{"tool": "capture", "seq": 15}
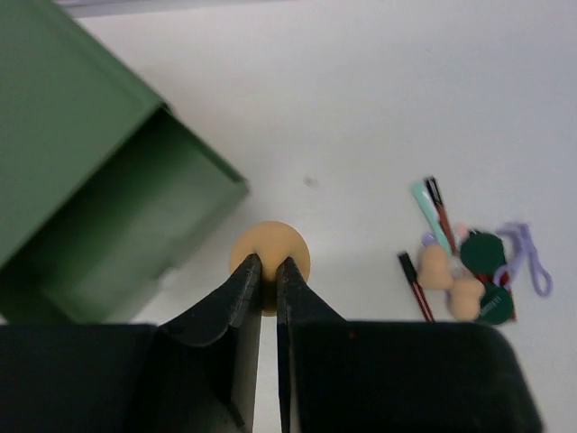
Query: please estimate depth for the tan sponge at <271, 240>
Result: 14.6 cm
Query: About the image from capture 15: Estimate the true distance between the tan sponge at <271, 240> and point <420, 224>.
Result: 34.8 cm
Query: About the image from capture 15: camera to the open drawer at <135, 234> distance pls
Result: 29.8 cm
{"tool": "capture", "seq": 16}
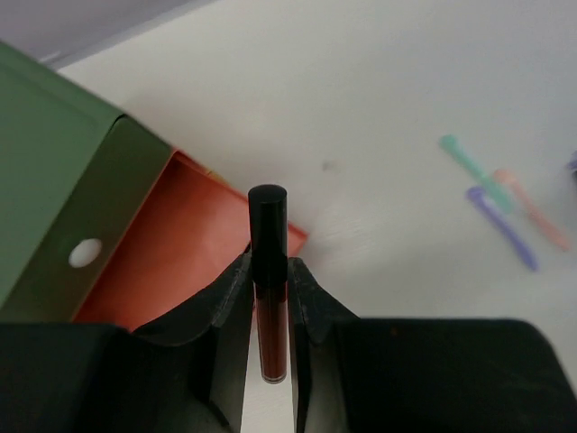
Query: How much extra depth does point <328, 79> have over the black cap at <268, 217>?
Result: 30.0 cm
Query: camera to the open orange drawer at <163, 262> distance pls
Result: 33.8 cm
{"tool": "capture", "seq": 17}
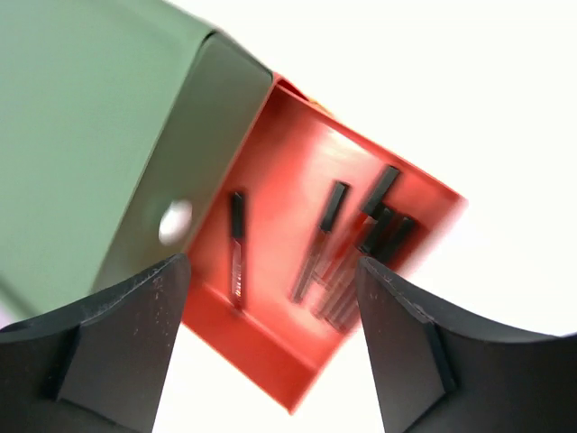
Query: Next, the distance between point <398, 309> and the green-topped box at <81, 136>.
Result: 16.2 cm
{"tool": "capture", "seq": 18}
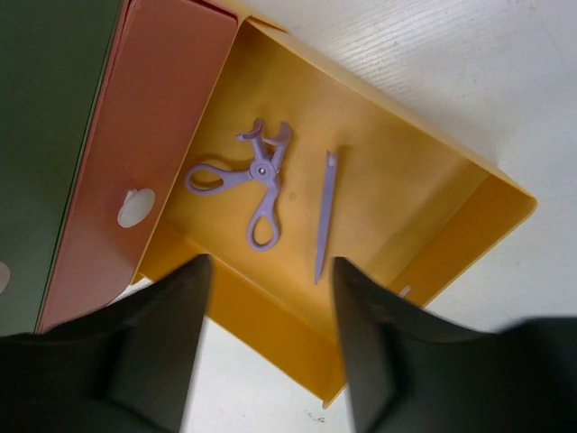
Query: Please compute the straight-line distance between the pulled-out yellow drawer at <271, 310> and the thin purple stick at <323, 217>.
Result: 9.0 cm
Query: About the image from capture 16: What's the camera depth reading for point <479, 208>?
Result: 37.4 cm
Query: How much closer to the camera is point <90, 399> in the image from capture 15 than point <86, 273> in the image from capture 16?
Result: 22.7 cm
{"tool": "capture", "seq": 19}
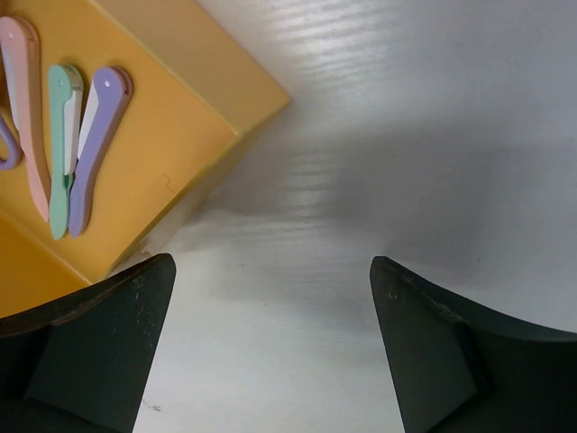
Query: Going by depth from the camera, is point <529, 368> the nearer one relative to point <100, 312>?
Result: yes
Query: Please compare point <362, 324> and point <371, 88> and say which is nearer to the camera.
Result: point <371, 88>
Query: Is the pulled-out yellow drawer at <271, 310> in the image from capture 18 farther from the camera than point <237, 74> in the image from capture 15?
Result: no
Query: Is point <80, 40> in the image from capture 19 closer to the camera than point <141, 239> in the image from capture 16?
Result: yes
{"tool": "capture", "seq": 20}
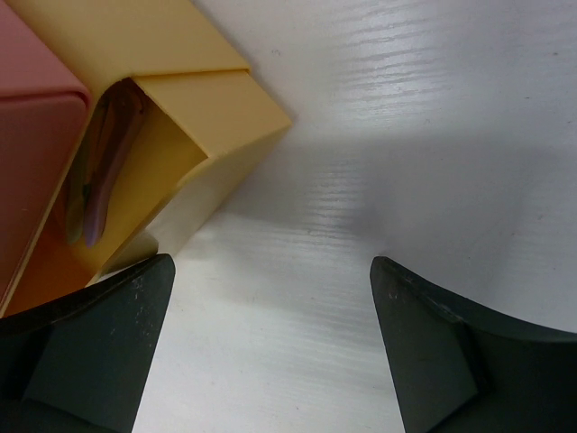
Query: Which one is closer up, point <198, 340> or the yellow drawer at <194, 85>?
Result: the yellow drawer at <194, 85>
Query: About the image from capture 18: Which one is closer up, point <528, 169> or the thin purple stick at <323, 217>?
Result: point <528, 169>
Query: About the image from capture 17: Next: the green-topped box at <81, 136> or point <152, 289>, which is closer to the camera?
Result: point <152, 289>
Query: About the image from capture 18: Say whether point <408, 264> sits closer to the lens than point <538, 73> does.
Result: no
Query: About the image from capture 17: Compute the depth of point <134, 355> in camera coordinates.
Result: 9.8 cm
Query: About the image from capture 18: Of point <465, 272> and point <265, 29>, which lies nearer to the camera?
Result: point <265, 29>
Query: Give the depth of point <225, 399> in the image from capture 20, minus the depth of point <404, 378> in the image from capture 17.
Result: 14.3 cm
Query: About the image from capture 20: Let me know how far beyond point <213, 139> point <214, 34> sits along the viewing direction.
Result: 3.1 cm
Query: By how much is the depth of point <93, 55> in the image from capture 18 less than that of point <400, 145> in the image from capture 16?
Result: 30.1 cm
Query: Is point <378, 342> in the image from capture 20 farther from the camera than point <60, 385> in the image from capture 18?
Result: yes
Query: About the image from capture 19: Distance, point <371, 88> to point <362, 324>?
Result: 11.1 cm
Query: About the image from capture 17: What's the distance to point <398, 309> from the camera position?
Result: 9.5 cm
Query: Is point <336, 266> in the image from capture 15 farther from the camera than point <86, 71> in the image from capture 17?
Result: yes
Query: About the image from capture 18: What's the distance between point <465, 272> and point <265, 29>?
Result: 19.7 cm
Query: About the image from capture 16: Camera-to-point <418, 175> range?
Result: 38.9 cm
